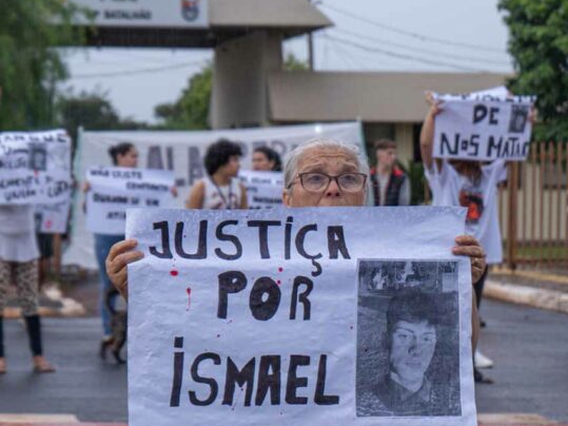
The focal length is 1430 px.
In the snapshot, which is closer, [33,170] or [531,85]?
[33,170]

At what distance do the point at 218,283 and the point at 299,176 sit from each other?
518mm

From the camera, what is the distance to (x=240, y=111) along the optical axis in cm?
4507

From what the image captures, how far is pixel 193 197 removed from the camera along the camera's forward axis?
1027cm

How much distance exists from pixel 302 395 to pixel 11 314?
11254 mm

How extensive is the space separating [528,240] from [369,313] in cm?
1782

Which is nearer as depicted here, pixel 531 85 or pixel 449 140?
pixel 449 140

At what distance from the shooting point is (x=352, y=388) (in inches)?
141

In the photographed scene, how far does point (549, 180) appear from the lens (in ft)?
68.9

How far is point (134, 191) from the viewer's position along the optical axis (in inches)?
490

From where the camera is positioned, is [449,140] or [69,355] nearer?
[449,140]

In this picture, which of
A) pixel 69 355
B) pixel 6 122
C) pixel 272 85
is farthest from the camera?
pixel 272 85

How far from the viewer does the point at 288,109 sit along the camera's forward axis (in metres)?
40.2

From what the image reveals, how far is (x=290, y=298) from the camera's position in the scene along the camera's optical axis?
11.9 ft

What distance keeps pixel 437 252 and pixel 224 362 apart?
61 centimetres

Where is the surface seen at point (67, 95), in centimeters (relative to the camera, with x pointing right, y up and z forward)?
(-570, 310, 3788)

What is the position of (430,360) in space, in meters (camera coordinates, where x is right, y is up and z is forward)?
(0.36, -0.36, 3.55)

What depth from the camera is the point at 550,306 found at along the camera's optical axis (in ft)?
52.2

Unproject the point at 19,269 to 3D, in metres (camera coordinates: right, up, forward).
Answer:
(-1.85, -0.39, 10.04)

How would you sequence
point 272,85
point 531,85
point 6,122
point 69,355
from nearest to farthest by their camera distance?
1. point 69,355
2. point 531,85
3. point 6,122
4. point 272,85

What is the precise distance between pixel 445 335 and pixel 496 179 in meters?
6.43

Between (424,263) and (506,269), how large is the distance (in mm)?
17615

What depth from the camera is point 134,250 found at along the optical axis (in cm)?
365
